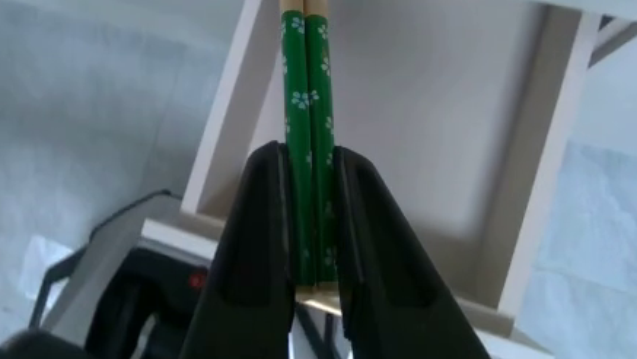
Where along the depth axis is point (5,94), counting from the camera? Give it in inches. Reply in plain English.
The camera is separated from point (5,94) by 43.5 inches.
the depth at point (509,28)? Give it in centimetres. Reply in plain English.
The camera is separated from point (509,28) by 62.2 centimetres.
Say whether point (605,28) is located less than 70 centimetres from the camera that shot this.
Yes
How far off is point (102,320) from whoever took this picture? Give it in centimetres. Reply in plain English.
Point (102,320) is at a depth of 82.0 centimetres.
